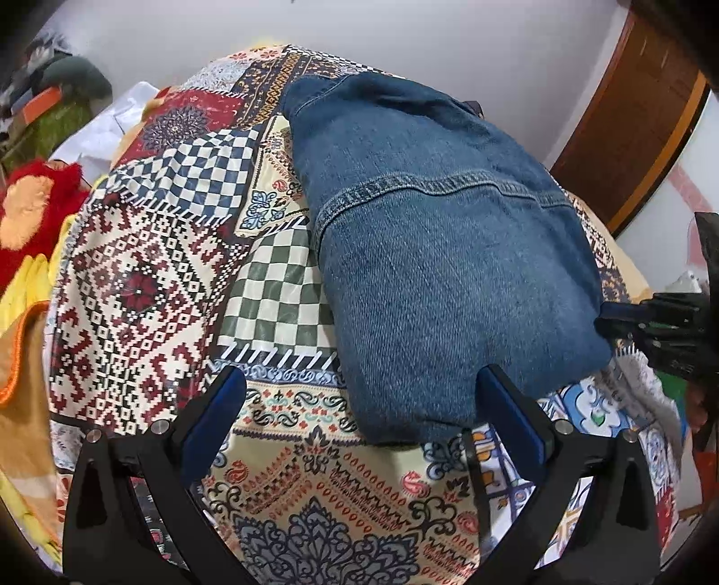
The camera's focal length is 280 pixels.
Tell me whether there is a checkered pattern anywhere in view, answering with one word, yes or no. Yes
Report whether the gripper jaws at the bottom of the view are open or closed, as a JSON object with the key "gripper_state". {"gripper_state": "open"}
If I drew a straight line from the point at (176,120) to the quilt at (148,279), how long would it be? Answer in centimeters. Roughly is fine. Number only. 30
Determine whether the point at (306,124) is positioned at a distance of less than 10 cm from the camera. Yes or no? No
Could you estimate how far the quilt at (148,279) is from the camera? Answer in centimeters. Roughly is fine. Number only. 20
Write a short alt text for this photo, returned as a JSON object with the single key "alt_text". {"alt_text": "A blue denim garment lies on a patterned patchwork cover, with dark gripper jaws in the foreground."}
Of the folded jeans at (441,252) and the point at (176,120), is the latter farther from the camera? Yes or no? Yes
